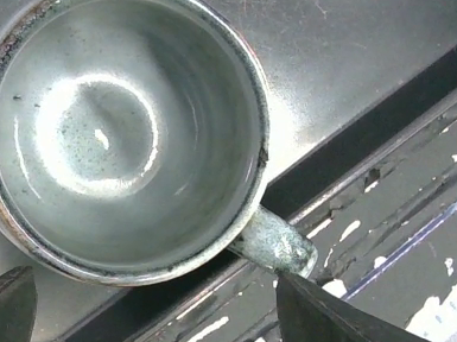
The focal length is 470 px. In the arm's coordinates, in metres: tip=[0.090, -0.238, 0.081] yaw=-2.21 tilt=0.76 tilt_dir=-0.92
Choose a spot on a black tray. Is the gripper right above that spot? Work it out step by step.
Black tray: at (366, 29)
Going straight down, the gripper lands at: (118, 240)
Gap right in the image ≈ 0.118 m
Gap up in the image ≈ 0.100 m
Image right, in the arm's axes = (cos(yaw), sin(yaw)) = (cos(-2.21), sin(-2.21)) = (-0.597, -0.803)
Image up, in the arm's axes = (-sin(yaw), cos(yaw)) = (0.803, -0.597)
Move = gap right · image right + gap up · image up = 0.118 · (-0.597, -0.803) + 0.100 · (0.803, -0.597) = (0.010, -0.154) m
Target = tip + move = (0.090, -0.238) + (0.010, -0.154) = (0.100, -0.392) m
Distance to move = √(0.010² + (-0.154)²) = 0.154 m
Lined up (within 0.02 m)? 0.154 ≥ 0.02, so no
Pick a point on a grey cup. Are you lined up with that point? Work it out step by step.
Grey cup: at (118, 120)
Going straight down, the gripper lands at: (118, 240)
Gap right in the image ≈ -0.002 m
Gap up in the image ≈ 0.053 m
Image right, in the arm's axes = (cos(yaw), sin(yaw)) = (cos(-2.21), sin(-2.21)) = (-0.597, -0.803)
Image up, in the arm's axes = (-sin(yaw), cos(yaw)) = (0.803, -0.597)
Move = gap right · image right + gap up · image up = -0.002 · (-0.597, -0.803) + 0.053 · (0.803, -0.597) = (0.044, -0.030) m
Target = tip + move = (0.090, -0.238) + (0.044, -0.030) = (0.134, -0.268) m
Distance to move = √(0.044² + (-0.030)²) = 0.053 m
Lined up (within 0.02 m)? 0.053 ≥ 0.02, so no
